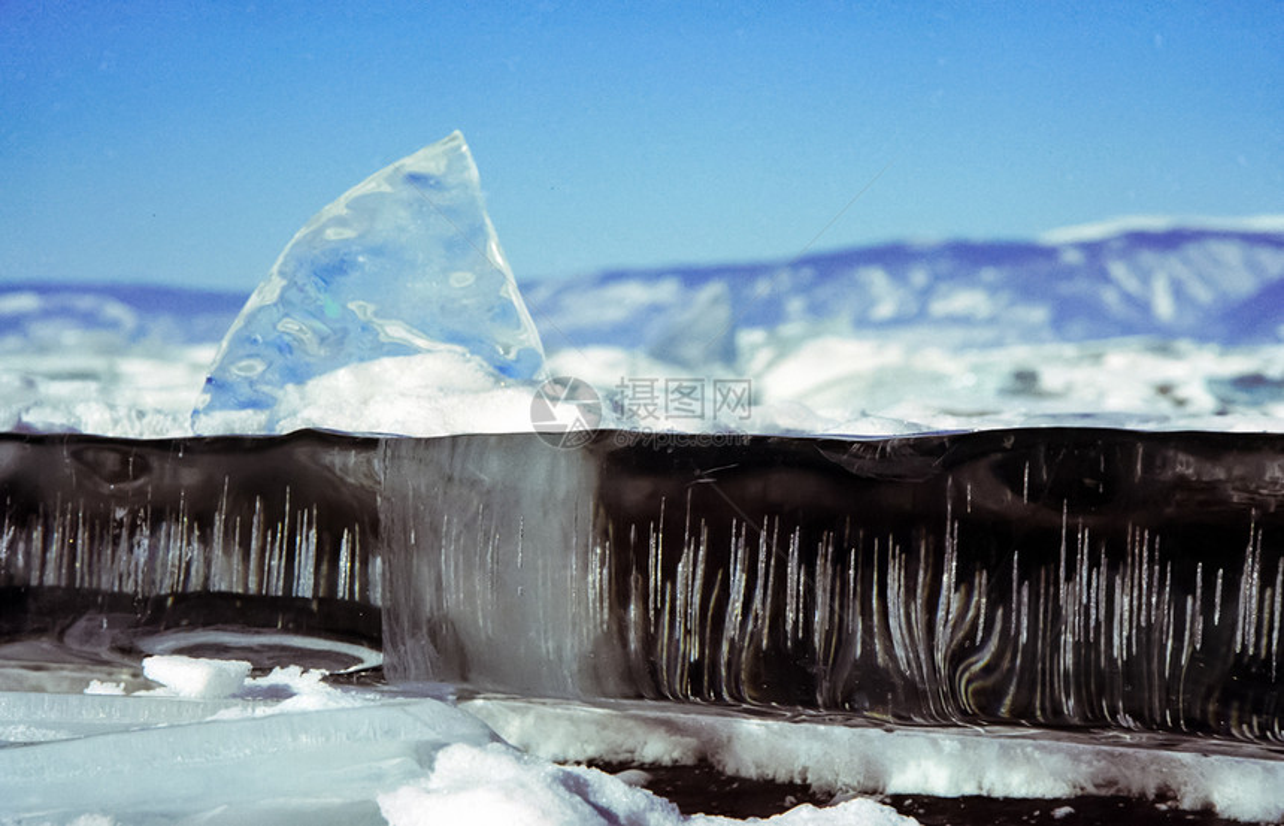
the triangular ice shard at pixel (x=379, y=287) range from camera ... 221.5 cm.
